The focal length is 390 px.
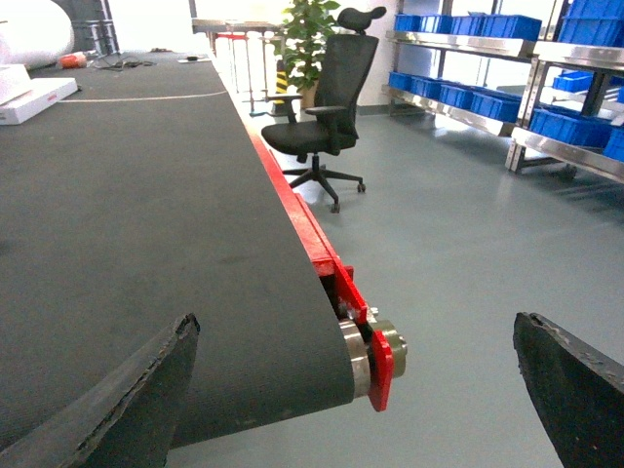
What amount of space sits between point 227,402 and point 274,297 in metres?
0.128

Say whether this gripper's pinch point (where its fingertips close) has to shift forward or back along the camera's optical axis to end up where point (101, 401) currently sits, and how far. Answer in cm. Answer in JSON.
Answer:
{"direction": "back", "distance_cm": 3.2}

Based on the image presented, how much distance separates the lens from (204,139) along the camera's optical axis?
3.236 ft

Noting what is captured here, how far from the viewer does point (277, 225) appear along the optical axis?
1.978 feet

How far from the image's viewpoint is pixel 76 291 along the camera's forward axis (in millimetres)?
454

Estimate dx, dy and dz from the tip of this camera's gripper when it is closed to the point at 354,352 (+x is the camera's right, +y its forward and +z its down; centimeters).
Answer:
(2.8, 30.1, 8.8)

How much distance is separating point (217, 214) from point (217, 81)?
1318mm

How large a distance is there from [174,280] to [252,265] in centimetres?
9.6

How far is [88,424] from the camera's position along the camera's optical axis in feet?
0.212

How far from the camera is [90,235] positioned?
1.872ft

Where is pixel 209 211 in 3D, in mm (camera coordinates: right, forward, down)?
(-180, 650, -54)

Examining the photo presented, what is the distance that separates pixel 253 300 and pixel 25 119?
109.9cm

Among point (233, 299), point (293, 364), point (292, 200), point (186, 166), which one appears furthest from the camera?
point (186, 166)

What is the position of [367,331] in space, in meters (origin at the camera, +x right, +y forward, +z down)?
(0.053, 0.429, 0.096)

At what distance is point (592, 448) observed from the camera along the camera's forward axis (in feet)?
0.246

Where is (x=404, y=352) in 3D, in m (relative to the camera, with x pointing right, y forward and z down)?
(0.088, 0.404, 0.112)

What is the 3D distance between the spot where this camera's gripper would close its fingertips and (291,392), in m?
0.301

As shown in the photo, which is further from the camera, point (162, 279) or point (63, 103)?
point (63, 103)

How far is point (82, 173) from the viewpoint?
2.603 feet

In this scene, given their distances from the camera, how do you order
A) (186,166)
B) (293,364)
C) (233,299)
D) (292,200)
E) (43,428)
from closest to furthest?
1. (43,428)
2. (293,364)
3. (233,299)
4. (292,200)
5. (186,166)

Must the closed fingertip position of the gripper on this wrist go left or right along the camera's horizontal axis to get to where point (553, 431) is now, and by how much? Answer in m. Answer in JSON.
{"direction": "right", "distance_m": 0.042}

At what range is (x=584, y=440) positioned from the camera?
0.077m

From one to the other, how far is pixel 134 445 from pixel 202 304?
0.380 metres

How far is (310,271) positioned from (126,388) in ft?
1.385

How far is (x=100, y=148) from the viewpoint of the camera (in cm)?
92.9

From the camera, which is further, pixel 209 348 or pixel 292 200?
pixel 292 200

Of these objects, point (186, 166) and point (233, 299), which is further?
point (186, 166)
